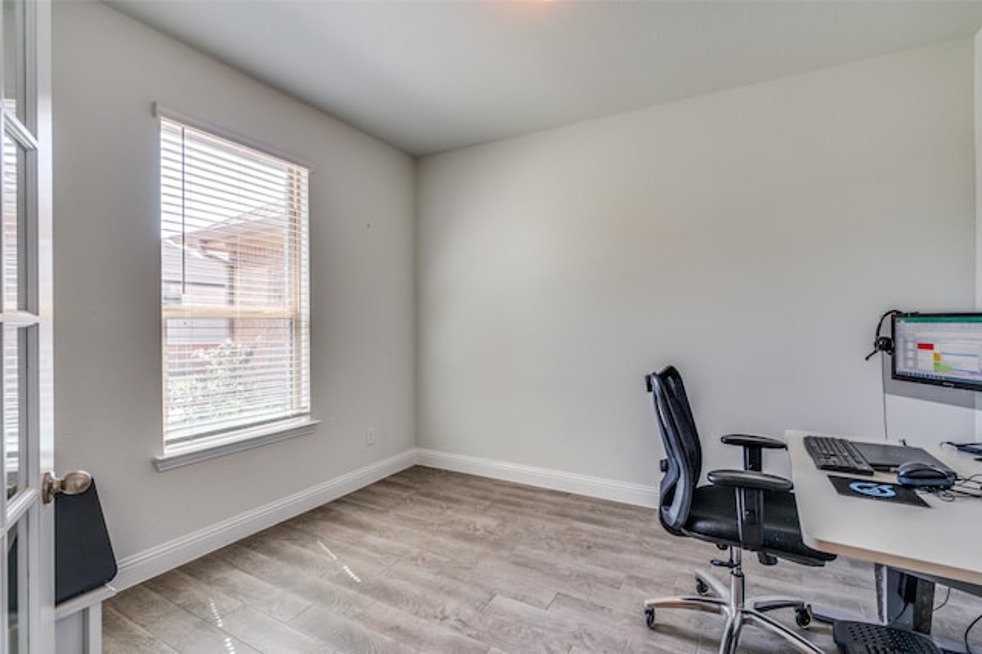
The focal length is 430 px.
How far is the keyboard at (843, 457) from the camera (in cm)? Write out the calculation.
Edge pixels: (803, 438), (872, 474)
Real size ≈ 29.6 cm
Apparent size = √((872 - 803)² + (474 - 438)²) = 78 px
Depth = focal length × real size / apparent size = 430 × 29.6 / 78 = 163.2 cm
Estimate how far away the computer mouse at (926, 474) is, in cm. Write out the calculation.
Edge pixels: (897, 473), (956, 477)
Real size ≈ 18.2 cm
Apparent size = √((956 - 897)² + (477 - 473)²) = 59 px
Depth = focal length × real size / apparent size = 430 × 18.2 / 59 = 132.6 cm
